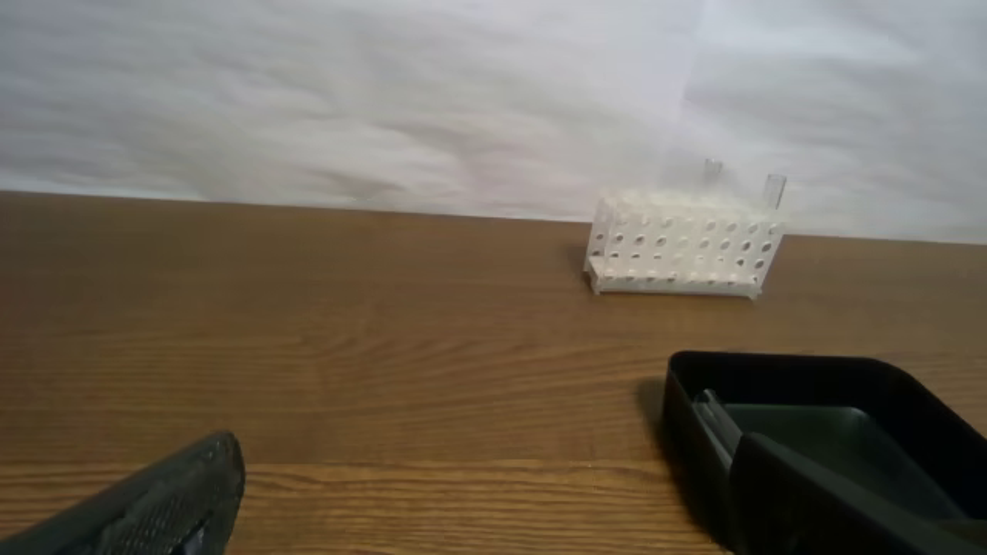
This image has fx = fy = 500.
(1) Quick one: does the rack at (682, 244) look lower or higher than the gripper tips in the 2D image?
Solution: higher
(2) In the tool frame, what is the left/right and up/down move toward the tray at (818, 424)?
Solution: right: 24 centimeters / down: 18 centimeters
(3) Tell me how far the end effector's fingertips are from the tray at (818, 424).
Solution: 37 centimeters
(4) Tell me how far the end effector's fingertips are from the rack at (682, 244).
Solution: 44 centimeters
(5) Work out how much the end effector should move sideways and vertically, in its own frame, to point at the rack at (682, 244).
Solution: right: 18 centimeters / down: 11 centimeters
